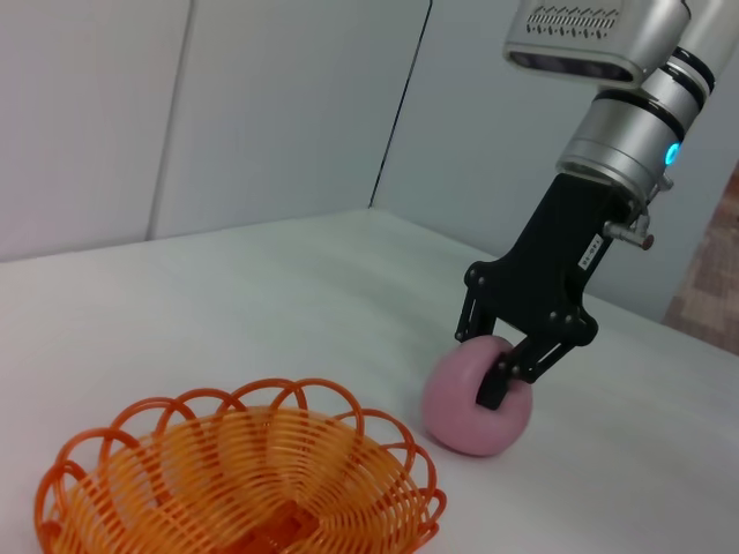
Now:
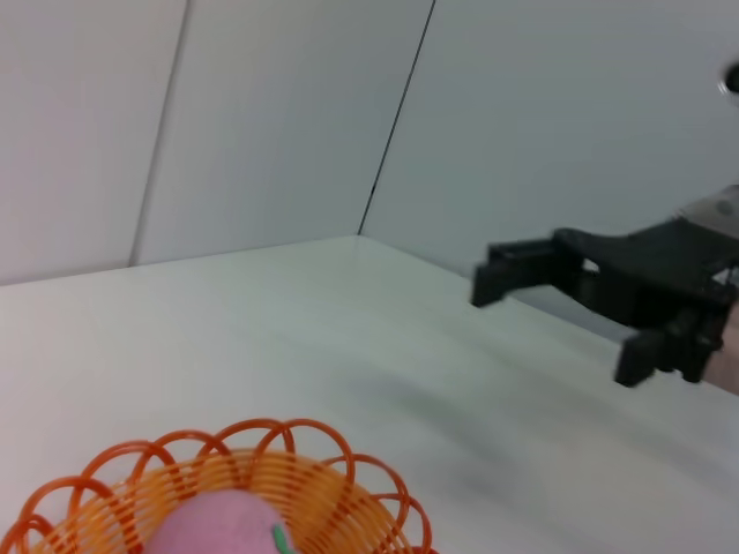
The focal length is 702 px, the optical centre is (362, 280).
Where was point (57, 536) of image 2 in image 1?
[90, 481]
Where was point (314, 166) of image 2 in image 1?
[323, 139]
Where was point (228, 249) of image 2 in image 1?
[241, 223]
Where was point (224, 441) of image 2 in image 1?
[240, 399]
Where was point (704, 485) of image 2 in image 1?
[707, 440]
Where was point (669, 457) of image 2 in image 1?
[673, 414]
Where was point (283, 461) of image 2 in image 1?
[296, 416]
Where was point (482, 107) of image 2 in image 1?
[489, 76]
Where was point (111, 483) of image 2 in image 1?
[137, 435]
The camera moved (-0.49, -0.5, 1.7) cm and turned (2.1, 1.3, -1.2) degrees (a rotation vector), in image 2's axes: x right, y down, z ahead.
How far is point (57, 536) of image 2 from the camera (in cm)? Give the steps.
In image 1: (90, 481)
Lens distortion: small
Corrected for the turn = (90, 481) rotated by (-2.1, -1.3, 1.2) degrees = (64, 505)
Disparity in y = 505 - 536 = -31 px
Pixels from centre = 505 - 280 = 225 px
Depth = (focal length * move down - pixels from centre * move ahead) / disparity = (702 * (-0.5) - 225 * 1.7) / (-31) = (-351 - 382.5) / (-31) = -733.5 / (-31) = 23.7 cm
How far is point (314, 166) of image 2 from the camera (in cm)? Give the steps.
In image 1: (323, 139)
Lens distortion: small
Corrected for the turn = (323, 139) rotated by (-2.1, -1.3, 1.2) degrees = (310, 164)
Disparity in x = 310 - 314 = -4 px, too small to triangulate
Depth by eye ≈ 75.9 cm
